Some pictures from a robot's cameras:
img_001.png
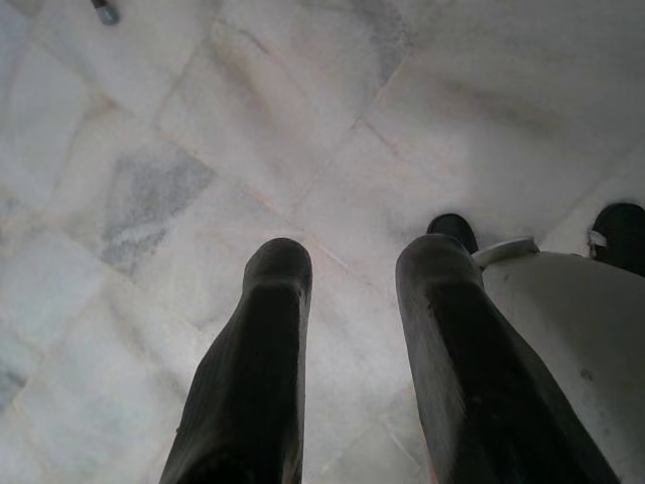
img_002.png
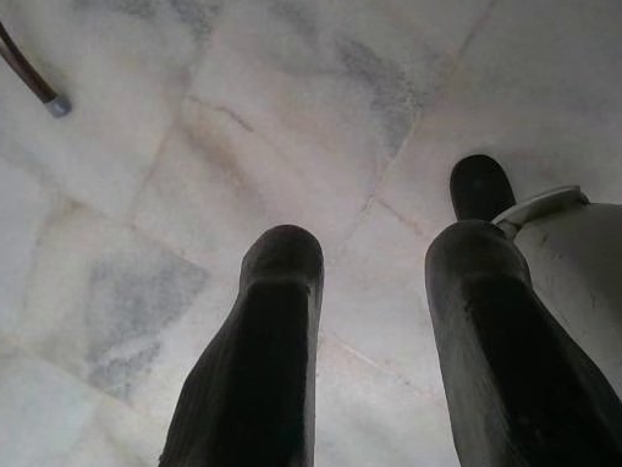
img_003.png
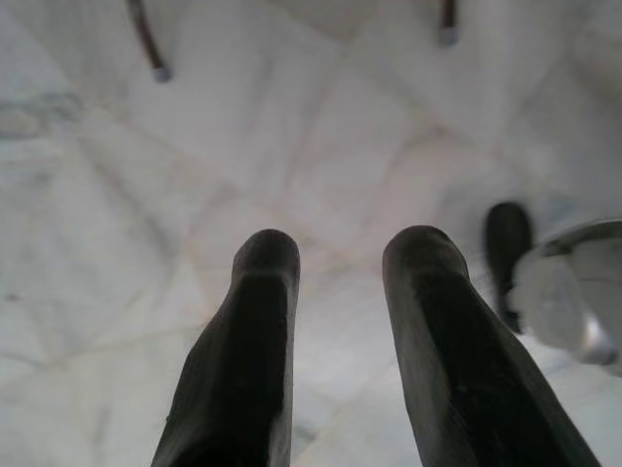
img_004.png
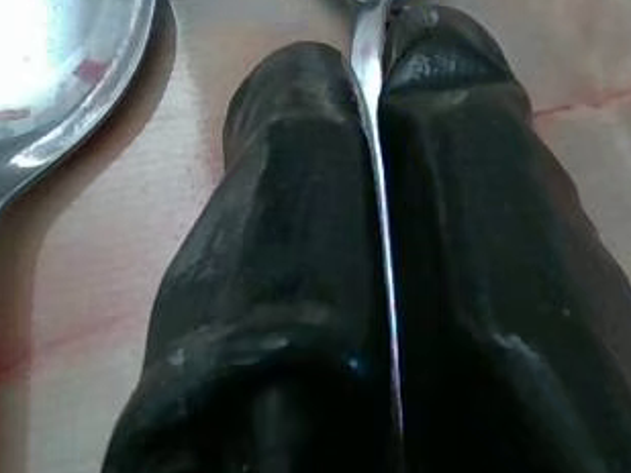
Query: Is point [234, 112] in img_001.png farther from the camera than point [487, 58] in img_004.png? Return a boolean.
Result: true
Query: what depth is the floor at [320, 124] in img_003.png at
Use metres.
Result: roughly 0.626 metres
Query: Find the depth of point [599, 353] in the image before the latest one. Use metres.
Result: roughly 0.244 metres
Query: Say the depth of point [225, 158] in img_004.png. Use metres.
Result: roughly 0.103 metres
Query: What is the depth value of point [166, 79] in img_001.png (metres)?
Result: roughly 0.639 metres
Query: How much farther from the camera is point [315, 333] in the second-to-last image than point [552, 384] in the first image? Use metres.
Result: 0.602 metres
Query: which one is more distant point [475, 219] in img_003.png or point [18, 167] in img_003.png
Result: point [18, 167] in img_003.png
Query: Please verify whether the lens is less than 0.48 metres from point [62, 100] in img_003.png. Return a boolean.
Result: false
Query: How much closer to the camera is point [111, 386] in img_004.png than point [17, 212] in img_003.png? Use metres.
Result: 0.720 metres
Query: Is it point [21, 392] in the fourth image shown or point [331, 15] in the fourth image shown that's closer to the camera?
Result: point [21, 392] in the fourth image shown
